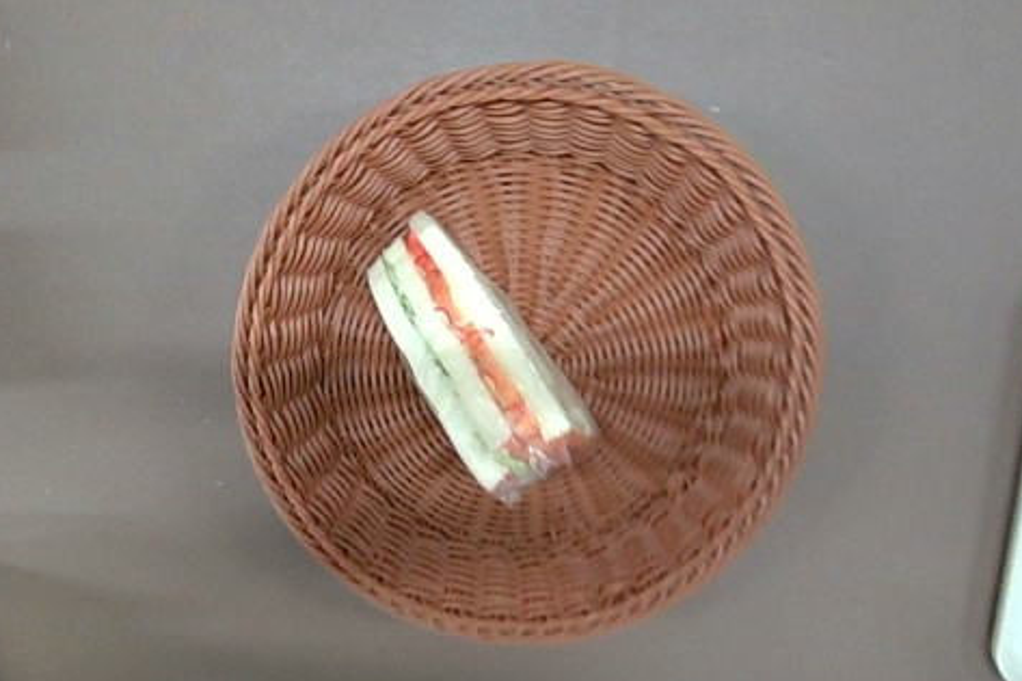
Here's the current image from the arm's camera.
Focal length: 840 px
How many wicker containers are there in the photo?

There is one wicker container.

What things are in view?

A wrapped sandwich, a round brown wicker basket, a grey-brown surface, and the edge of a pale object

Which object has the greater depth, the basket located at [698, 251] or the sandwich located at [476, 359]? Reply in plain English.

The basket is more distant.

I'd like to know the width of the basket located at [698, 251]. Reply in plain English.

Roughly 29.1cm.

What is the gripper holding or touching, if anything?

No gripper is visible in the photo, and nothing is seen being held.

